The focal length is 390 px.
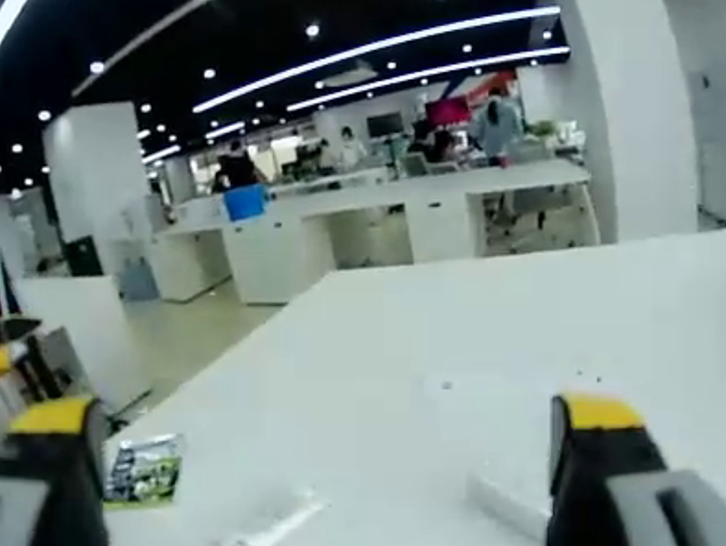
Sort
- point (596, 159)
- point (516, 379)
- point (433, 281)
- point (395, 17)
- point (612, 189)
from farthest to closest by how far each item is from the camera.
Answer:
point (395, 17)
point (596, 159)
point (612, 189)
point (433, 281)
point (516, 379)

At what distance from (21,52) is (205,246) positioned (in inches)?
110.24

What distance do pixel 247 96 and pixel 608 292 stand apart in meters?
5.283

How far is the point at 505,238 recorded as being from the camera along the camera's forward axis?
3.307m

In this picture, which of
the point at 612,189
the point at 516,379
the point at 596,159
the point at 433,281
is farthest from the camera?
the point at 596,159

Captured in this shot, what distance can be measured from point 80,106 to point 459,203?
15.179 feet

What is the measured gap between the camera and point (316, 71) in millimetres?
4772

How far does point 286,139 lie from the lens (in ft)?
16.583

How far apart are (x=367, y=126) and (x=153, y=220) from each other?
10.026 ft

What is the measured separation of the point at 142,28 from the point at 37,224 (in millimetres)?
3268

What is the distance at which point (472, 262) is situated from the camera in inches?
40.52

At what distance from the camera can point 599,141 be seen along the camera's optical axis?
220.5cm

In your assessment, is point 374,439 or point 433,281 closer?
point 374,439

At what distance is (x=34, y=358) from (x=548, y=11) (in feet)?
17.232

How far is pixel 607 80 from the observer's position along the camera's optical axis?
6.053 ft

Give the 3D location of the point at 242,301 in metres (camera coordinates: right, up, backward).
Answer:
(-1.016, -0.255, -3.163)

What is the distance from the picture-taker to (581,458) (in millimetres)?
72

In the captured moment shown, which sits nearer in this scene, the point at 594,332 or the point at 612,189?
the point at 594,332

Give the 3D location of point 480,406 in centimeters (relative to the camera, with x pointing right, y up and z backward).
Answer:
(15.9, -18.2, -48.3)

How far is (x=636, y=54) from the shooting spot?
1.681 metres

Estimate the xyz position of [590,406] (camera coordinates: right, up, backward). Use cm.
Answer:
(6.4, -3.9, -9.0)

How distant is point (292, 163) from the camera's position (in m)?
4.993
